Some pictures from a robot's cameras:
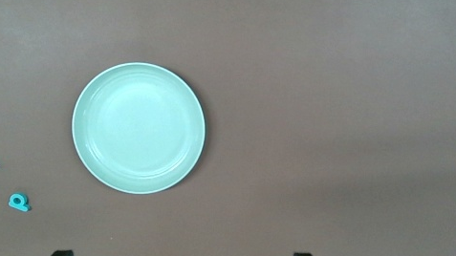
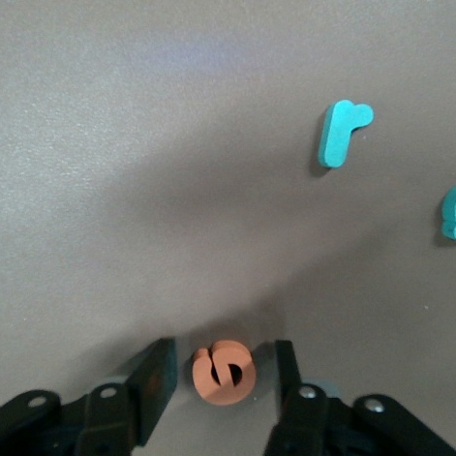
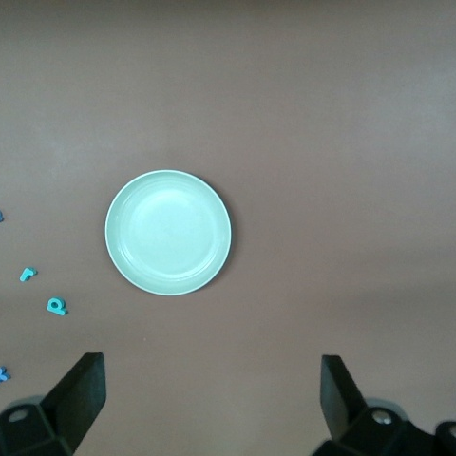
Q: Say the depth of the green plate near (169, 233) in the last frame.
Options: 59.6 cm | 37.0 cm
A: 59.6 cm
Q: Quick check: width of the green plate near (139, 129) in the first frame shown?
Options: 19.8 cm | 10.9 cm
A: 19.8 cm
